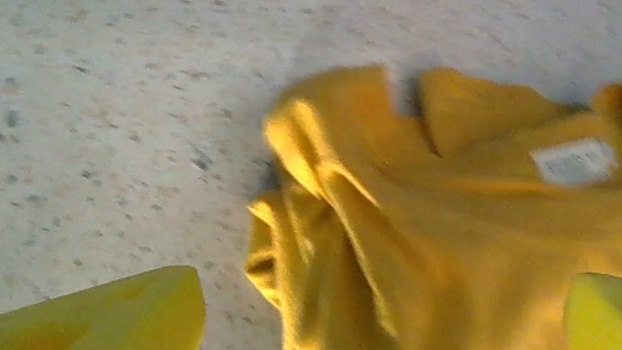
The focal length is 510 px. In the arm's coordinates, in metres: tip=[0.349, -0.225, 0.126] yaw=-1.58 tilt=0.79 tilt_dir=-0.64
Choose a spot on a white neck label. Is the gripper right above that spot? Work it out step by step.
White neck label: at (571, 159)
Spot straight below the gripper: (224, 235)
Gap right in the picture: about 0.130 m
Gap up in the picture: about 0.030 m
Picture right, in the arm's axes = (cos(yaw), sin(yaw)) = (cos(-1.58), sin(-1.58)) = (-0.009, -1.000)
Picture up, in the arm's axes = (-sin(yaw), cos(yaw)) = (1.000, -0.009)
Move = gap right * picture right + gap up * picture up = 0.130 * (-0.009, -1.000) + 0.030 * (1.000, -0.009) = (0.029, -0.130) m
Goal = tip + move = (0.349, -0.225) + (0.029, -0.130) = (0.378, -0.355) m
Distance to move = sqrt(0.029^2 + (-0.130)^2) = 0.133 m
Lined up (within 0.02 m)? 0.133 >= 0.02, so no
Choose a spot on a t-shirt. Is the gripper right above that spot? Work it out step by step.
T-shirt: at (481, 228)
Spot straight below the gripper: (224, 235)
Gap right in the picture: about 0.063 m
Gap up in the picture: about 0.007 m
Picture right, in the arm's axes = (cos(yaw), sin(yaw)) = (cos(-1.58), sin(-1.58)) = (-0.009, -1.000)
Picture up, in the arm's axes = (-sin(yaw), cos(yaw)) = (1.000, -0.009)
Move = gap right * picture right + gap up * picture up = 0.063 * (-0.009, -1.000) + 0.007 * (1.000, -0.009) = (0.006, -0.063) m
Goal = tip + move = (0.349, -0.225) + (0.006, -0.063) = (0.355, -0.288) m
Distance to move = sqrt(0.006^2 + (-0.063)^2) = 0.063 m
Lined up (within 0.02 m)? 0.063 >= 0.02, so no
